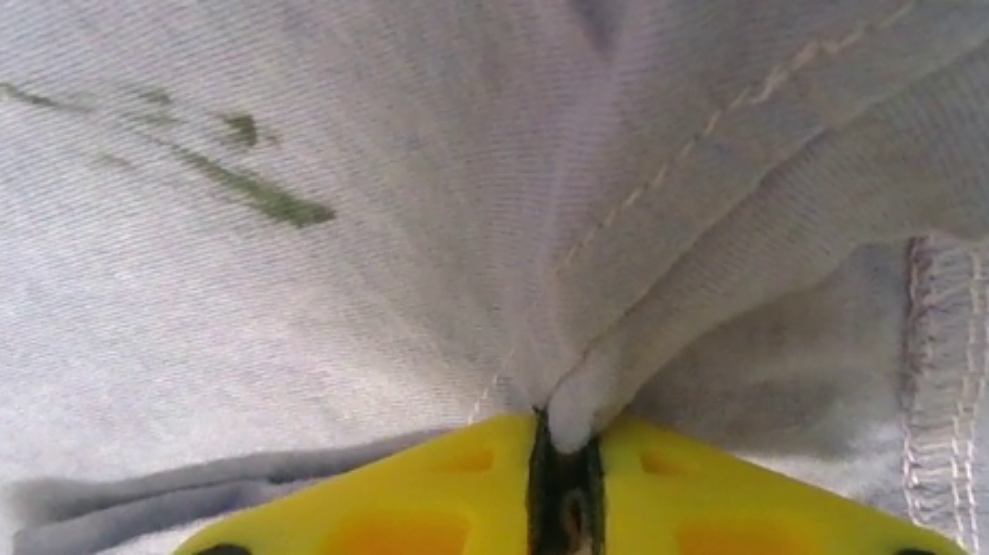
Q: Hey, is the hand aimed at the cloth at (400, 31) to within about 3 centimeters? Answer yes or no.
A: No.
